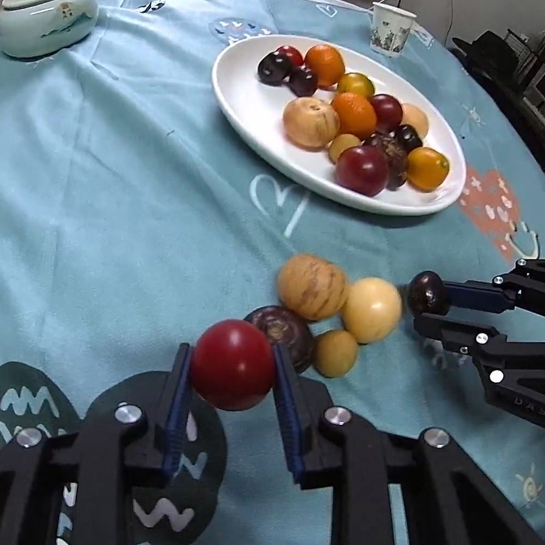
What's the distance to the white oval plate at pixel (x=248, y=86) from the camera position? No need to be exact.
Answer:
Somewhere near 11 inches.
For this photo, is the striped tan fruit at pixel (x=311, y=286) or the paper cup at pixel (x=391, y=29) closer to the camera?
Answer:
The striped tan fruit is nearer.
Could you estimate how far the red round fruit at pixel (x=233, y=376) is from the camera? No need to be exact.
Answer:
The red round fruit at pixel (x=233, y=376) sits about 4 inches away.
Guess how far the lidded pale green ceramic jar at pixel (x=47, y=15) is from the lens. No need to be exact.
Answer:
Depth: 10 inches.
